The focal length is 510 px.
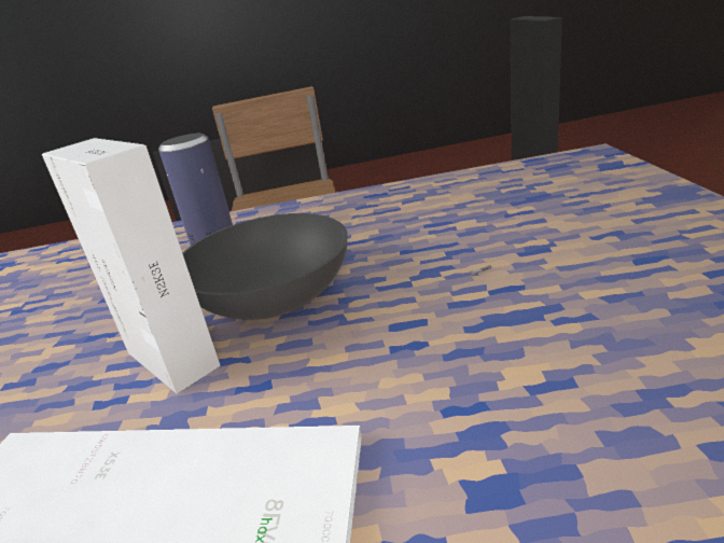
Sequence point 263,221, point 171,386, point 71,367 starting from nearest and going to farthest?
point 171,386, point 71,367, point 263,221

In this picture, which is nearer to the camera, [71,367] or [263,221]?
[71,367]

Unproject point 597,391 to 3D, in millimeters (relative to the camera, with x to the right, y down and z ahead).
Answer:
(140, 72, 318)

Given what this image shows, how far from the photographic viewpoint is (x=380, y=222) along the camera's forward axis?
59.5 cm

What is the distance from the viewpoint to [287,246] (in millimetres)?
520

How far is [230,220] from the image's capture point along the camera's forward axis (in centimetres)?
56.7

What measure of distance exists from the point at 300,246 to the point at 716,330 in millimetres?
343

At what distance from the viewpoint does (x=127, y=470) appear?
0.965 ft

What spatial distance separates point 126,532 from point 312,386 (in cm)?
14.3

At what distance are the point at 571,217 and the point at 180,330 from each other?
397 millimetres

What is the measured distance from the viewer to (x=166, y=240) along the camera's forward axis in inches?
13.10

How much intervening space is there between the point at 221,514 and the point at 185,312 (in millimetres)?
146

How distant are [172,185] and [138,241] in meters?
0.229

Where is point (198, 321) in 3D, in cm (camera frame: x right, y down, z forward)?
(-12.0, 3.6, 36.6)

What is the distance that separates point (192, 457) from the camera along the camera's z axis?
29.7 centimetres

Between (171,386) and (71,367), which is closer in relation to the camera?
(171,386)

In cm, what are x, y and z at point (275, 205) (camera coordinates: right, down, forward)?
(-12.2, -9.3, 70.4)

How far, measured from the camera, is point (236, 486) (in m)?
0.275

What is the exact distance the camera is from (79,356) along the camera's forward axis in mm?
431

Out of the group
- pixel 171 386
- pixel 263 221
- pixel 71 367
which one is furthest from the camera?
pixel 263 221

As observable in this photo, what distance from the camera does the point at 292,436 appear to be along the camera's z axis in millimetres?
302

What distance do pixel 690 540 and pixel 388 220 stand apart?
420 millimetres
